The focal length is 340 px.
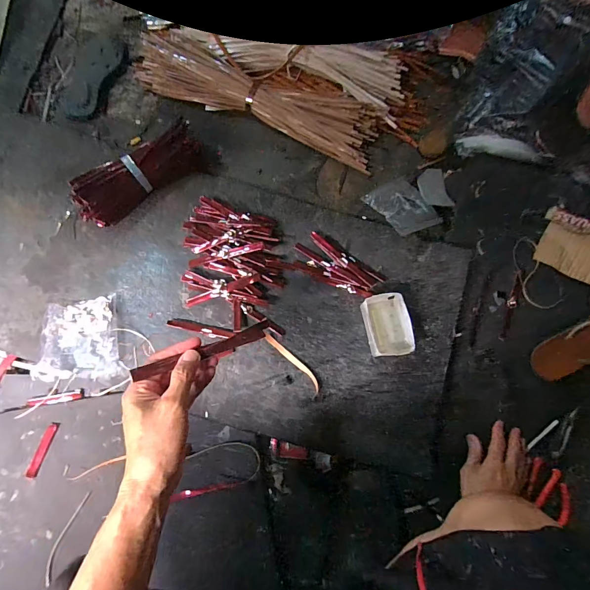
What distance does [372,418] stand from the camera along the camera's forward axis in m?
0.596

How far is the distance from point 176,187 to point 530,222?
702mm

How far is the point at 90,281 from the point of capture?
2.050 feet

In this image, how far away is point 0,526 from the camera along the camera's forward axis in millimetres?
518

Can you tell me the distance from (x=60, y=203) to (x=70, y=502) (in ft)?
1.712

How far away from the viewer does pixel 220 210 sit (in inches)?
25.33

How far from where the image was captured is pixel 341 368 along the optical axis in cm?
59.7

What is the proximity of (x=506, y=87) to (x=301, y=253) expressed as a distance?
20.66 inches

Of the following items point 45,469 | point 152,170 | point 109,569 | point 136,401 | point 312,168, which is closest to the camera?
point 109,569

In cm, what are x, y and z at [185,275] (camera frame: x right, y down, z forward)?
(-19.9, -3.5, 62.4)

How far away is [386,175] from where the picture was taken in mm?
727

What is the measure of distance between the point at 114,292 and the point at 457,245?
25.33 inches

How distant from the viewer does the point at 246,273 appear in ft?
2.009

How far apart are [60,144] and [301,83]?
1.667 ft

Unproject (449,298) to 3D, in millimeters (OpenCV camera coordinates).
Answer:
(280, 7, 623)

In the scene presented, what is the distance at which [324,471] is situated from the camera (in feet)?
1.903

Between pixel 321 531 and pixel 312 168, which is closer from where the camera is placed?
pixel 321 531

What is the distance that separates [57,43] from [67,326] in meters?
0.669

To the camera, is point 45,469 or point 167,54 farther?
point 167,54

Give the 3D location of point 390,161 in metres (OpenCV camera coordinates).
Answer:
(0.203, -0.284, 0.730)

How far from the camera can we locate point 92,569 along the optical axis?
0.862ft

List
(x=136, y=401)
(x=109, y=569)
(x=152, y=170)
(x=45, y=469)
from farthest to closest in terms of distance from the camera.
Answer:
(x=152, y=170) > (x=45, y=469) > (x=136, y=401) > (x=109, y=569)
